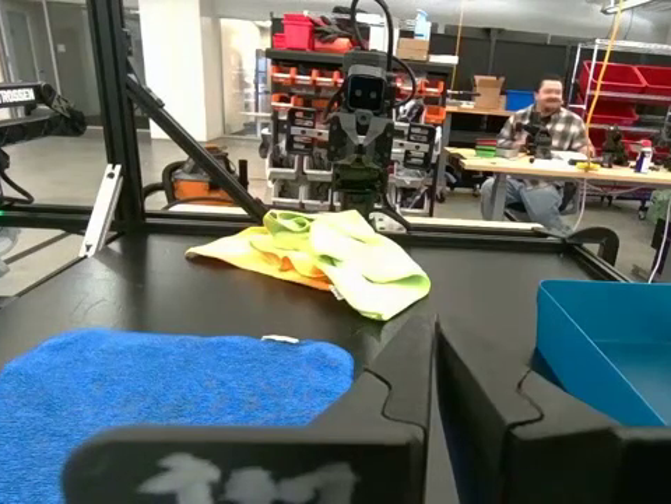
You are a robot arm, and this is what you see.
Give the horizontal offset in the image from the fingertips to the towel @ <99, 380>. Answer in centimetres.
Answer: left 24.0
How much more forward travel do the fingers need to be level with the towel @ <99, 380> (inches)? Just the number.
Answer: 8.0
